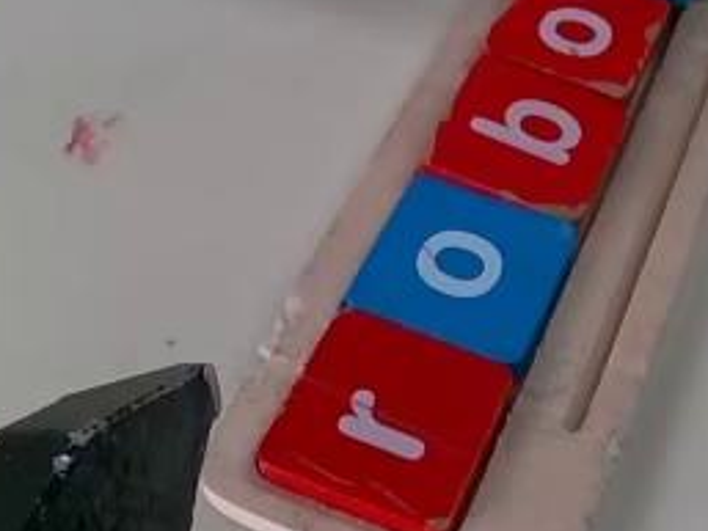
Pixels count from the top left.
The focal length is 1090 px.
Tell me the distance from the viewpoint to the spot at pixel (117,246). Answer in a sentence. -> In this image, the depth of the spot at pixel (117,246) is roughly 195 mm.
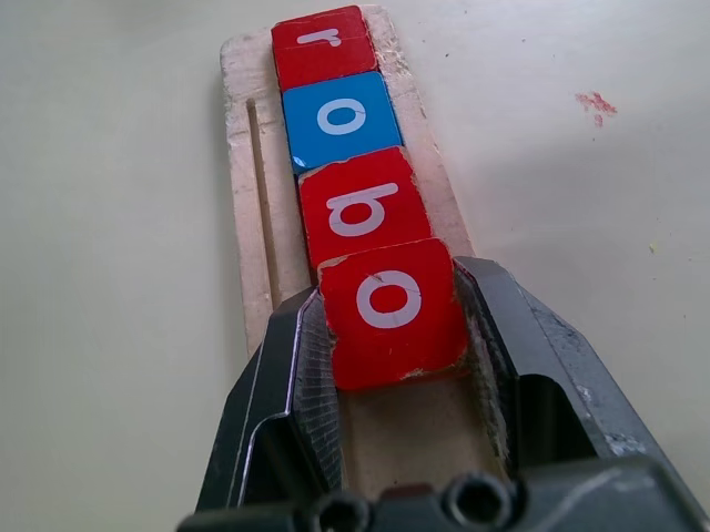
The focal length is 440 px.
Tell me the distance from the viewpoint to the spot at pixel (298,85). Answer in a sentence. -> In this image, the depth of the spot at pixel (298,85) is roughly 128 mm.
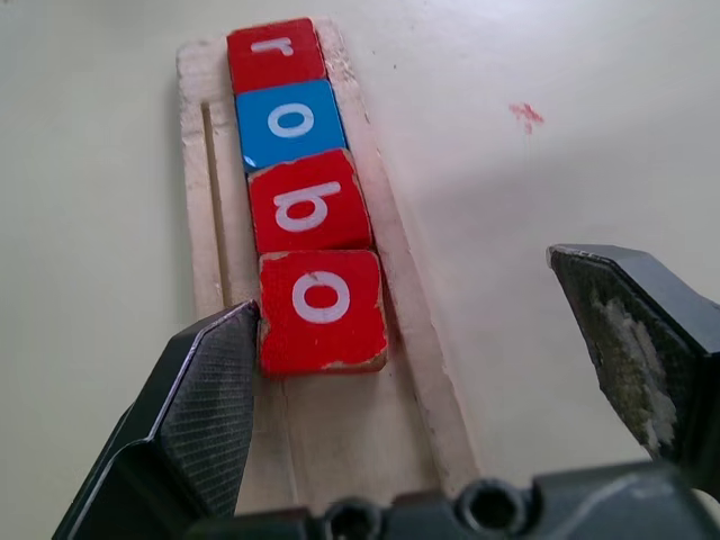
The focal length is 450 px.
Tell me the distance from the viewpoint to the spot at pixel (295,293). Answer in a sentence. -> In this image, the depth of the spot at pixel (295,293) is roughly 108 mm.
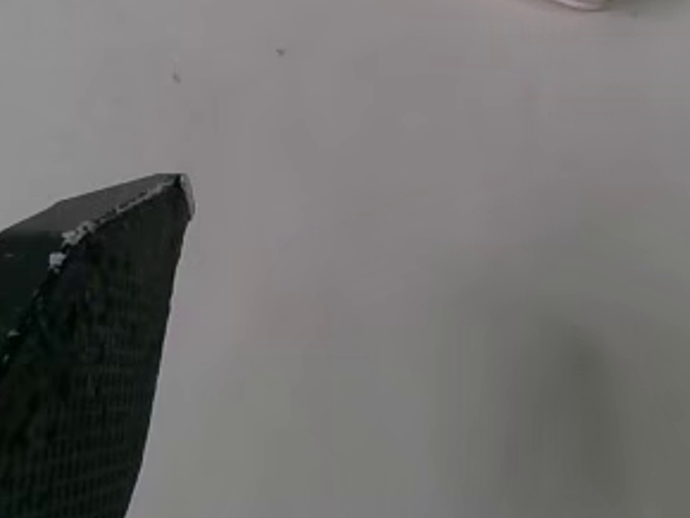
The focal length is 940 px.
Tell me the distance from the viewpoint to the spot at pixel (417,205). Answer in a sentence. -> In this image, the depth of the spot at pixel (417,205) is roughly 132 mm.
